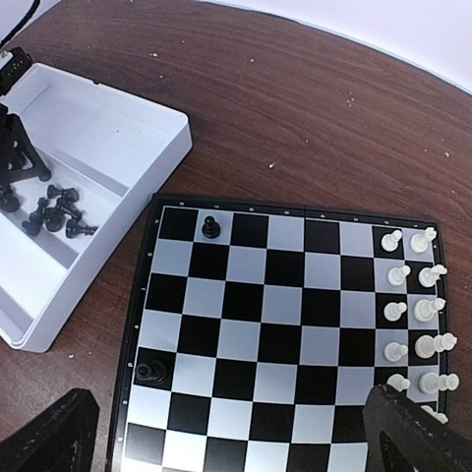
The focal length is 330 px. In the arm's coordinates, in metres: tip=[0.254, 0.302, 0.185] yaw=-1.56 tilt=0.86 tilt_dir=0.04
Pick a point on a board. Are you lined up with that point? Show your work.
Board: at (267, 329)
Going straight down, the gripper lands at: (240, 395)
Error right in the image ≈ 0.023 m
Error up in the image ≈ 0.052 m
Image right, in the arm's axes = (cos(yaw), sin(yaw)) = (cos(-1.56), sin(-1.56)) = (0.011, -1.000)
Image up, in the arm's axes = (-sin(yaw), cos(yaw)) = (1.000, 0.011)
Move = error right · image right + error up · image up = 0.023 · (0.011, -1.000) + 0.052 · (1.000, 0.011) = (0.052, -0.022) m
Target = tip + move = (0.254, 0.302) + (0.052, -0.022) = (0.306, 0.280) m
Length of the move = √(0.052² + (-0.022)²) = 0.056 m
Lined up (within 0.02 m)? 0.056 ≥ 0.02, so no
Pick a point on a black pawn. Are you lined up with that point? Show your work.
Black pawn: at (211, 228)
Going straight down, the gripper lands at: (240, 395)
Error right in the image ≈ -0.020 m
Error up in the image ≈ 0.136 m
Image right, in the arm's axes = (cos(yaw), sin(yaw)) = (cos(-1.56), sin(-1.56)) = (0.011, -1.000)
Image up, in the arm's axes = (-sin(yaw), cos(yaw)) = (1.000, 0.011)
Move = error right · image right + error up · image up = -0.020 · (0.011, -1.000) + 0.136 · (1.000, 0.011) = (0.136, 0.021) m
Target = tip + move = (0.254, 0.302) + (0.136, 0.021) = (0.390, 0.323) m
Length of the move = √(0.136² + 0.021²) = 0.138 m
Lined up (within 0.02 m)? 0.138 ≥ 0.02, so no
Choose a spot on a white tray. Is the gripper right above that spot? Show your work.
White tray: at (113, 145)
Going straight down, the gripper lands at: (240, 395)
Error right in the image ≈ -0.133 m
Error up in the image ≈ 0.253 m
Image right, in the arm's axes = (cos(yaw), sin(yaw)) = (cos(-1.56), sin(-1.56)) = (0.011, -1.000)
Image up, in the arm's axes = (-sin(yaw), cos(yaw)) = (1.000, 0.011)
Move = error right · image right + error up · image up = -0.133 · (0.011, -1.000) + 0.253 · (1.000, 0.011) = (0.252, 0.136) m
Target = tip + move = (0.254, 0.302) + (0.252, 0.136) = (0.506, 0.438) m
Length of the move = √(0.252² + 0.136²) = 0.286 m
Lined up (within 0.02 m)? 0.286 ≥ 0.02, so no
